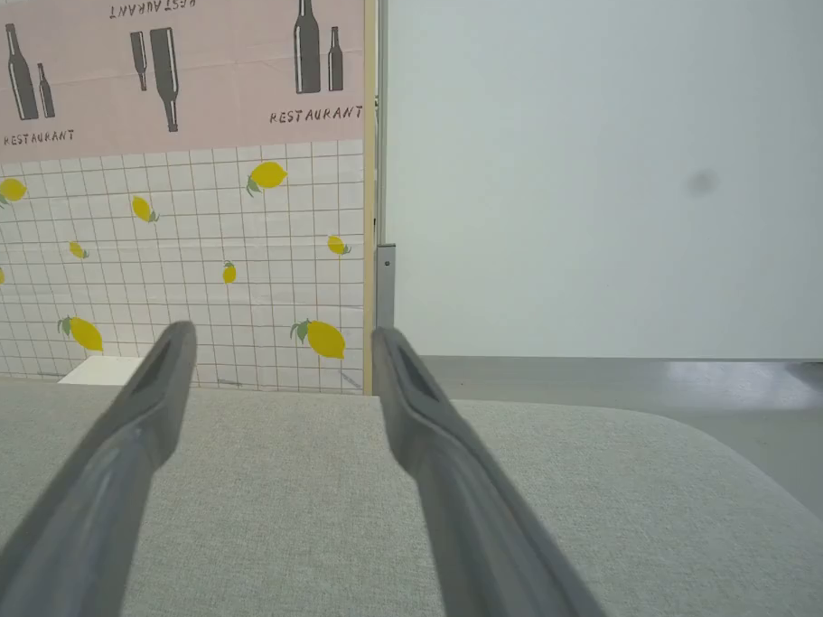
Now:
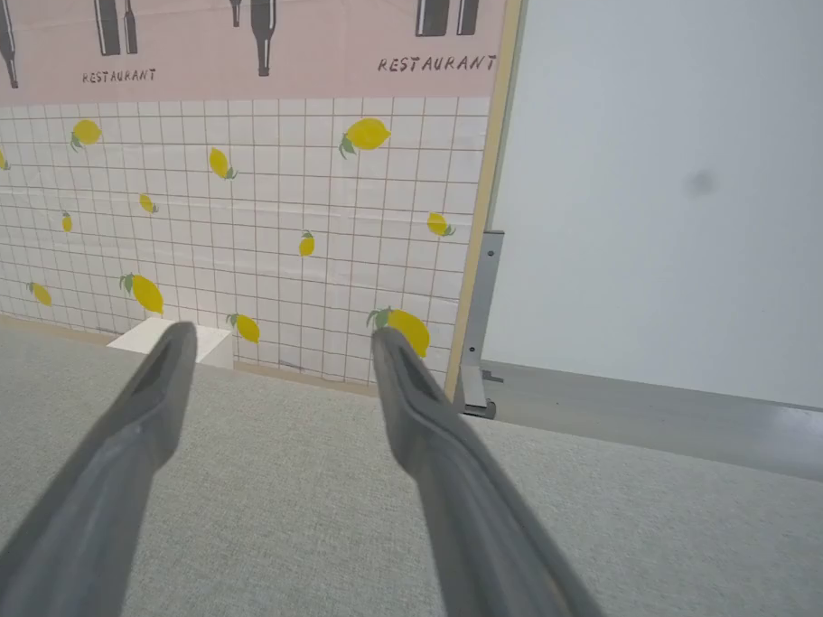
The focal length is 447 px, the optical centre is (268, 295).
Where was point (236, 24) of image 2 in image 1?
[143, 89]
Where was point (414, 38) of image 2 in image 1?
[295, 95]
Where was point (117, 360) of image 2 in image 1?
[71, 393]
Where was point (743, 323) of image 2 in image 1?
[590, 298]
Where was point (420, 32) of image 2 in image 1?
[300, 89]
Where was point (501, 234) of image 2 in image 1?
[393, 246]
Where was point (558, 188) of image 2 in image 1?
[431, 204]
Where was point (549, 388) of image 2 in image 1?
[452, 372]
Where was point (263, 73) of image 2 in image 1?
[172, 129]
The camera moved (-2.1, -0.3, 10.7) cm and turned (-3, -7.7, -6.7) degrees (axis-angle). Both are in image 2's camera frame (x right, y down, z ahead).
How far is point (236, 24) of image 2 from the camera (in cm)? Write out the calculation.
In image 1: (143, 89)
Lens distortion: small
Corrected for the turn = (143, 89) rotated by (3, 7.7, 6.7) degrees = (229, 56)
Parallax in y = 56 - 24 = 32 px
Pixels from centre = 56 - 295 = -239 px
Depth = (focal length * move down - pixels from centre * move ahead) / parallax = (447 * (-0.3) - (-239) * 10.7) / 32 = (-134.1 - (-2557.3)) / 32 = 2423.2 / 32 = 75.7 cm
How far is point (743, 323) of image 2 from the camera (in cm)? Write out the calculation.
In image 1: (590, 298)
Lens distortion: too large to triangulate
Depth by eye ~ 78.9 cm
